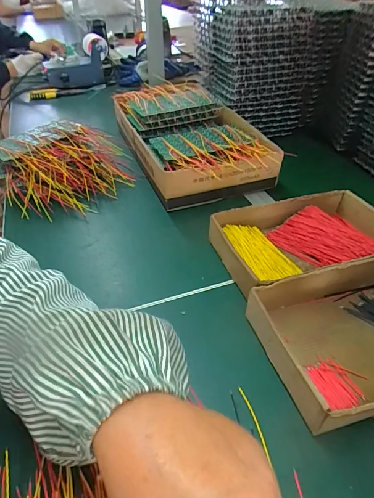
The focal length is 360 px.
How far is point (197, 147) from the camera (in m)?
0.669
